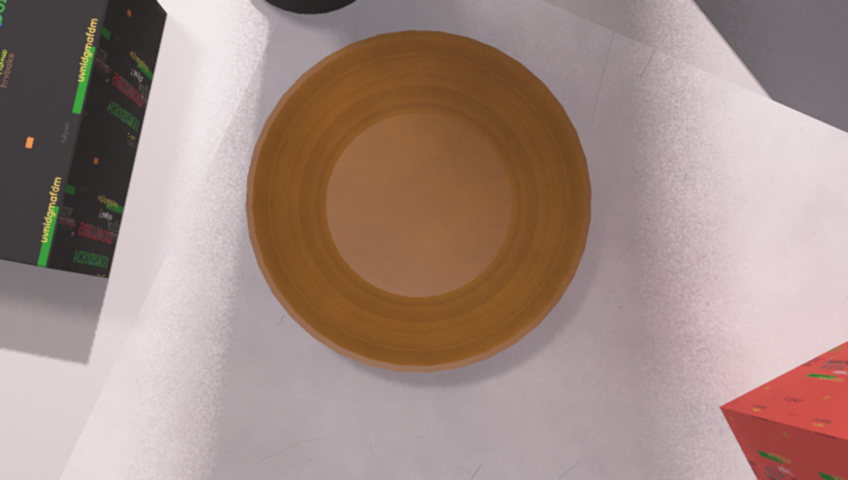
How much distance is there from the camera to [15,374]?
0.436 metres

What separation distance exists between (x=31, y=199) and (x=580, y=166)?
235 mm

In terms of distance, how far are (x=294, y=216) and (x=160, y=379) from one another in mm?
100

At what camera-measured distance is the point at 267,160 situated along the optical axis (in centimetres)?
42.4

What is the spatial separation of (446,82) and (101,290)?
19.2cm

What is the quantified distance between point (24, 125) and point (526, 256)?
22.4 centimetres

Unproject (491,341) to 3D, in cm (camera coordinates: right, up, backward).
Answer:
(3.0, -4.6, -41.6)

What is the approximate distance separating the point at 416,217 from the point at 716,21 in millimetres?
1067

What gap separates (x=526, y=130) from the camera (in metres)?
0.434

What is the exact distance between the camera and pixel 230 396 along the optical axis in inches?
17.12

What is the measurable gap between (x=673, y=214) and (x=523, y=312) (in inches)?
3.58

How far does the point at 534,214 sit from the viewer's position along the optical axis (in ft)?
1.425

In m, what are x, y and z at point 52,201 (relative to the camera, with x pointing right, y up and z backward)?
(-0.149, 0.015, -0.369)

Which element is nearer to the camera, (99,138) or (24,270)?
(99,138)

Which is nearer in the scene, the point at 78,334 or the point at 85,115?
the point at 85,115

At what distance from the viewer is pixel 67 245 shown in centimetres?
38.3

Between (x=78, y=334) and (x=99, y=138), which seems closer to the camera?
(x=99, y=138)

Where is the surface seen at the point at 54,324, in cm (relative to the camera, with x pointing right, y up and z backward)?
(-17.5, -4.0, -43.8)

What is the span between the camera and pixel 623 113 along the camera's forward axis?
449mm

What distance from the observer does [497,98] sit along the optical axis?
0.435 meters

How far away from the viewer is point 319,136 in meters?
0.436
